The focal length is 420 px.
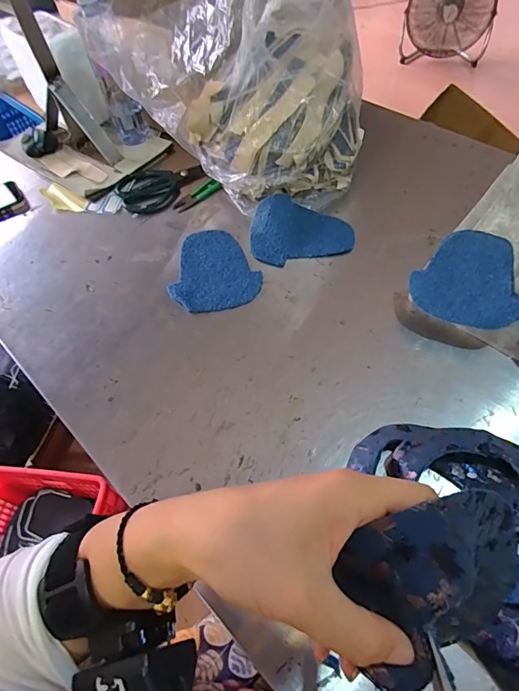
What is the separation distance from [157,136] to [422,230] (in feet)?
1.82

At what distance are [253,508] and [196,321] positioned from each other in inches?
15.99

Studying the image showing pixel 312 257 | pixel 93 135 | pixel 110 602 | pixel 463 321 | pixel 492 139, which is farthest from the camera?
pixel 492 139

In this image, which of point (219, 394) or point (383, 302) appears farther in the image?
point (383, 302)

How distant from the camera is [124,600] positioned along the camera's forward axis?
0.21 metres

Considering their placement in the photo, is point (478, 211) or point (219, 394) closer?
point (219, 394)

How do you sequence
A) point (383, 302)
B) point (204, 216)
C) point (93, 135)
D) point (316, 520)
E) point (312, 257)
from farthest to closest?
point (93, 135), point (204, 216), point (312, 257), point (383, 302), point (316, 520)

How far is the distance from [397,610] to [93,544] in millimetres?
151

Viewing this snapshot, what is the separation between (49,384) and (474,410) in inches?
19.90

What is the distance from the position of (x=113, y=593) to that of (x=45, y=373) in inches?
15.40

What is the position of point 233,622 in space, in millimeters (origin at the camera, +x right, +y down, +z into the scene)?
(-22, 241, 367)

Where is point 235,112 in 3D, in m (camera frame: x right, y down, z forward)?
(-0.035, -0.344, 0.620)

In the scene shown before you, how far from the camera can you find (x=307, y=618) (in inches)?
6.33

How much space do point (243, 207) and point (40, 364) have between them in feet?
1.29

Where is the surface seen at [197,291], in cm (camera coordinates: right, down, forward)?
(-8.8, -7.7, 59.8)

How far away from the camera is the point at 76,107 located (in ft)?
2.49

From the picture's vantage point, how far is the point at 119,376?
52.9cm

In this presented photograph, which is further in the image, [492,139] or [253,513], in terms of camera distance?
[492,139]

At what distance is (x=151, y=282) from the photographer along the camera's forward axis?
614mm

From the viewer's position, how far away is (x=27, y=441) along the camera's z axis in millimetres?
1224

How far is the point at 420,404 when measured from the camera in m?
0.48

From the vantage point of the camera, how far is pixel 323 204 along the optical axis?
2.301 ft

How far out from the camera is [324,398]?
1.609 ft
